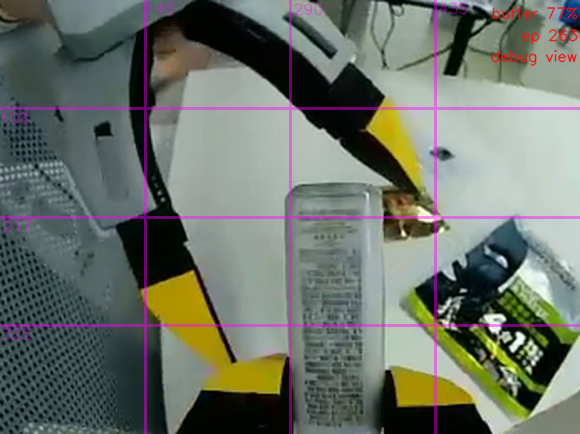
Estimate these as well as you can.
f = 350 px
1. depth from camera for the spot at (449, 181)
~31.6 cm
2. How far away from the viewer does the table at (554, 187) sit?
~32.8 cm
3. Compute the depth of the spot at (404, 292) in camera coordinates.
~22.9 cm
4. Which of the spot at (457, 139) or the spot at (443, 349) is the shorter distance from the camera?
The spot at (443, 349)
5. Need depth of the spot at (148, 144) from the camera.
~11.3 cm
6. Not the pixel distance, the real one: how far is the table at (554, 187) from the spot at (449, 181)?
~15.1 cm
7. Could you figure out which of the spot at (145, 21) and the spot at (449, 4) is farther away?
The spot at (449, 4)
